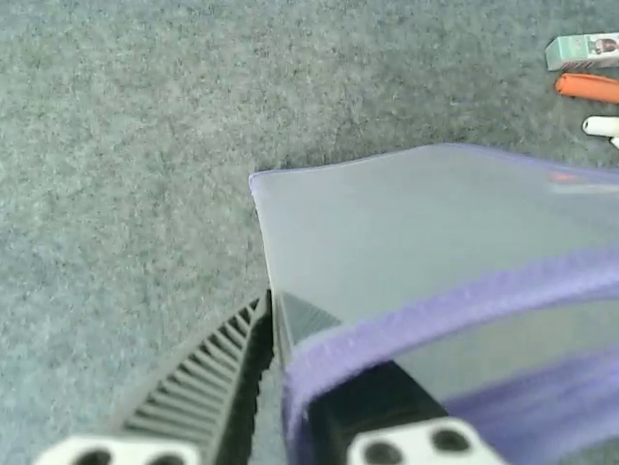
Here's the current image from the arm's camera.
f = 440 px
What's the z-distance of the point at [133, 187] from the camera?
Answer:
11.3 inches
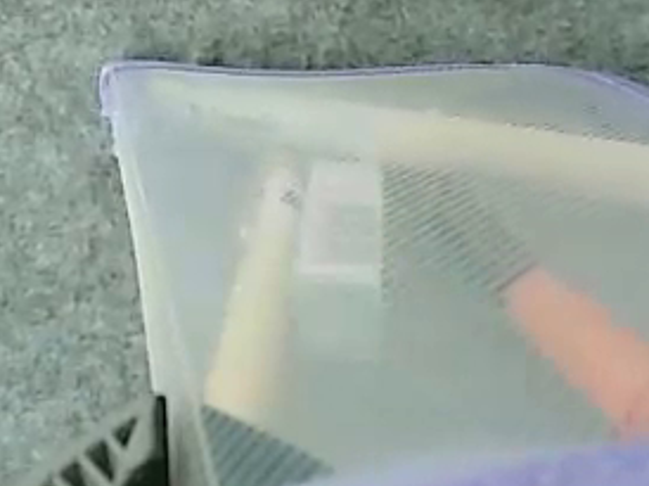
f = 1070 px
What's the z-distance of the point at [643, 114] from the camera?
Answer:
11.0 inches
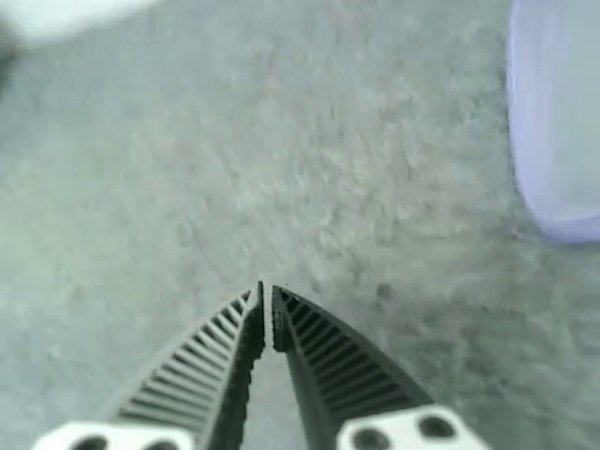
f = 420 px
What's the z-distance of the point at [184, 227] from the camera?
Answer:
9.9 inches
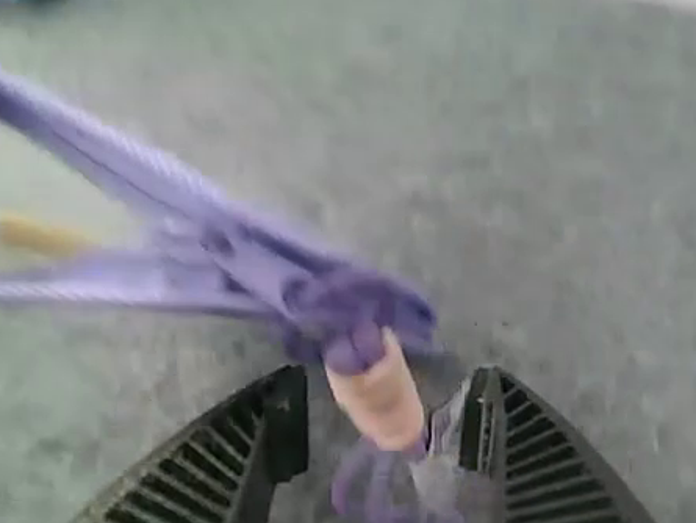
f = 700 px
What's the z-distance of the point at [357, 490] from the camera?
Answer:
10.8 inches
